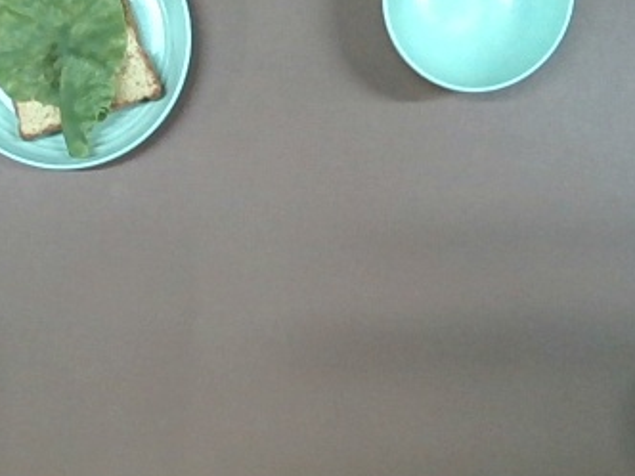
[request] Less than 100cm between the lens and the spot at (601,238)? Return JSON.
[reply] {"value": true}
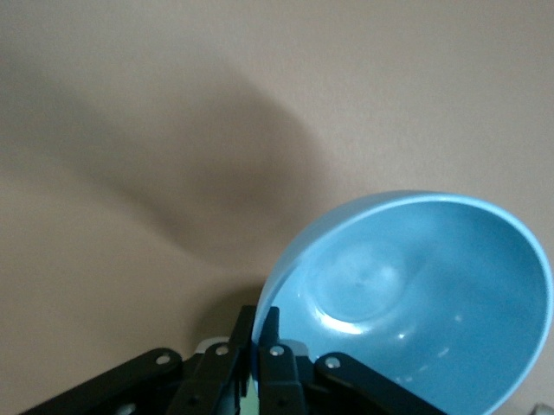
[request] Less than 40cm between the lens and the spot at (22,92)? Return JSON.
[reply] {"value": true}
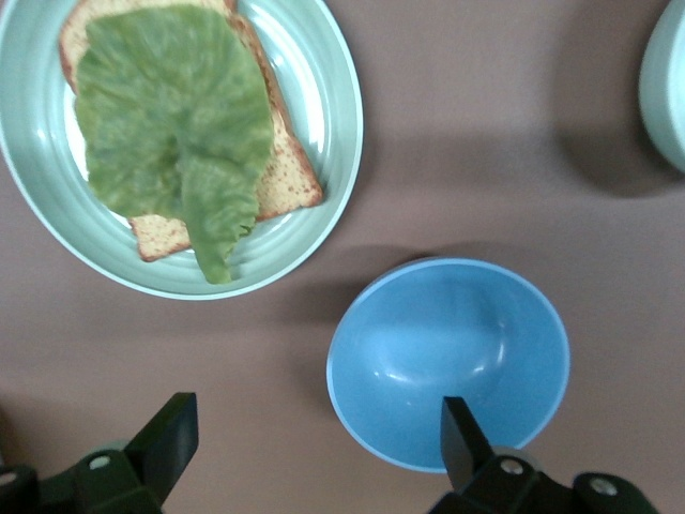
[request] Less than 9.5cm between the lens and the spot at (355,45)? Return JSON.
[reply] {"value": false}
